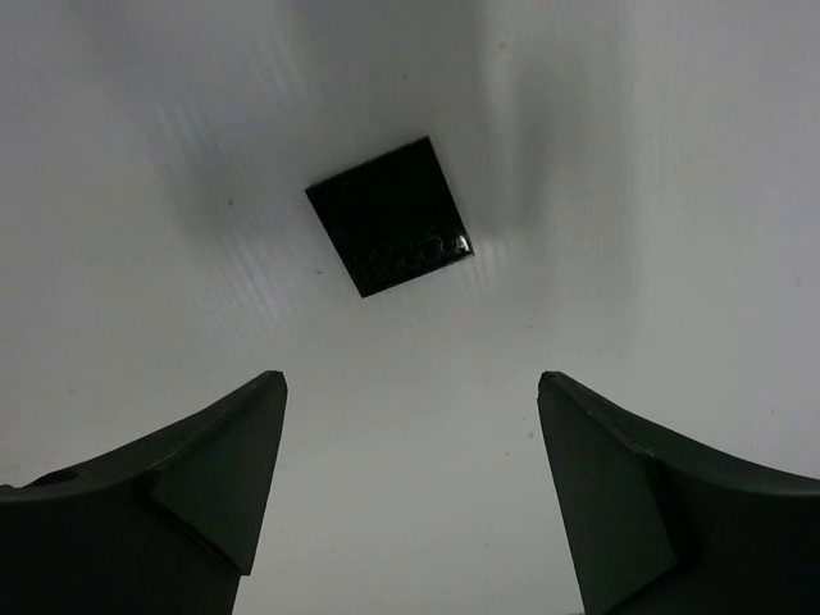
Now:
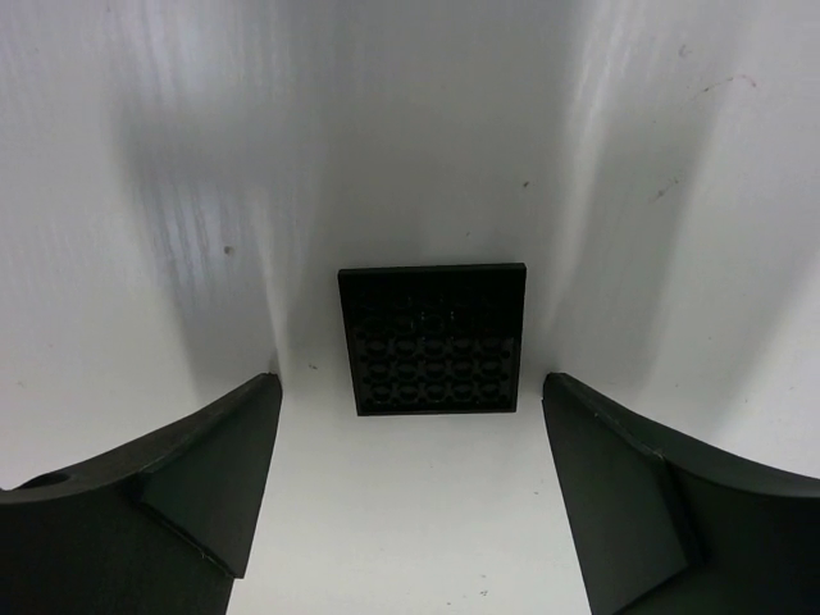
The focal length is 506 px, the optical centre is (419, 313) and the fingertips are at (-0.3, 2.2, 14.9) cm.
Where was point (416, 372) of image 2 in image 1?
[391, 251]
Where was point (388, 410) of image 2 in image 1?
[382, 286]
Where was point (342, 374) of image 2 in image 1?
[338, 270]
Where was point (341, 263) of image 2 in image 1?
[305, 184]
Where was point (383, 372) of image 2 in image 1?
[368, 258]
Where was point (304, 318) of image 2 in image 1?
[297, 236]
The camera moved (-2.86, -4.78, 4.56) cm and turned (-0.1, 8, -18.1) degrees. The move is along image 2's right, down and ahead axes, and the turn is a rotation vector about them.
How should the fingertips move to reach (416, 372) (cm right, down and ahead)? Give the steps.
Match in image 1: (391, 251)
Lens distortion: small
Without the rotation = (391, 251) rotated by (0.1, -8, 18.1) degrees = (342, 232)
Disparity in y = 232 − 372 = -140 px
Pixels from centre = 232 − 313 = -81 px
Depth = (focal length × move down − pixels from centre × move ahead) / disparity = (506 × (-4.78) − (-81) × 4.56) / (-140) = (-2418.68 − (-369.36)) / (-140) = -2049.32 / (-140) = 14.6 cm
Right of the camera = (x − centre x) × depth / focal length = (416 − 419) × 14.6 / 506 = -0.1 cm
Down from the camera = (y − centre y) × depth / focal length = (372 − 313) × 14.6 / 506 = 1.7 cm
Offset = (right, down, depth) − fingertips = (-0.1, 1.7, 14.6) − (-0.3, 2.2, 14.9) = (0.2, -0.5, -0.3) cm
If I closed now, would that point be between the fingertips? yes
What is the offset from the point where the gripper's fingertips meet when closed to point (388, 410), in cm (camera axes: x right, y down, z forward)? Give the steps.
Match in image 1: (382, 286)
Lens distortion: small
Without the rotation = (382, 286) rotated by (0.1, -8, 18.1) degrees = (322, 263)
Disparity in y = 263 − 410 = -147 px
Pixels from centre = 263 − 313 = -50 px
Depth = (focal length × move down − pixels from centre × move ahead) / disparity = (506 × (-4.78) − (-50) × 4.56) / (-147) = (-2418.68 − (-228)) / (-147) = -2190.68 / (-147) = 14.9 cm
Right of the camera = (x − centre x) × depth / focal length = (388 − 419) × 14.9 / 506 = -0.9 cm
Down from the camera = (y − centre y) × depth / focal length = (410 − 313) × 14.9 / 506 = 2.9 cm
Offset = (right, down, depth) − fingertips = (-0.9, 2.9, 14.9) − (-0.3, 2.2, 14.9) = (-0.6, 0.7, 0.0) cm
If I closed now, would that point be between the fingertips? yes
